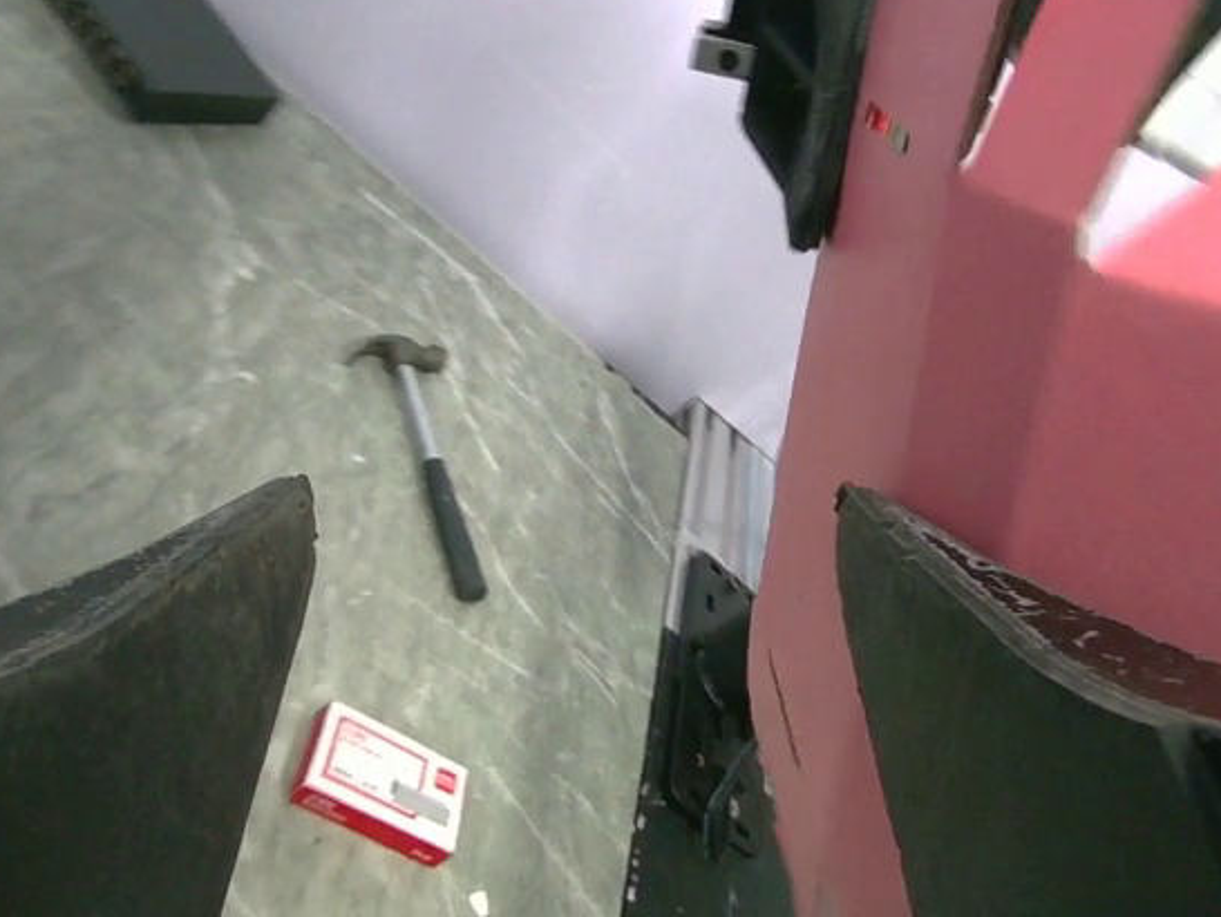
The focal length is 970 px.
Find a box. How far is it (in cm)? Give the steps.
Pixel: (381, 783)
Edges: (362, 833), (407, 735)
Size in the image = sqrt((407 - 362)^2 + (833 - 735)^2) = 108 px
True size ≈ 4.0 cm
Depth = focal length * true size / size in the image = 970 * 4.0 / 108 = 35.9 cm
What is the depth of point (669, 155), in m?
0.721
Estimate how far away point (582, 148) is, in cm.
72.7
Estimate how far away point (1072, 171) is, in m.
0.107
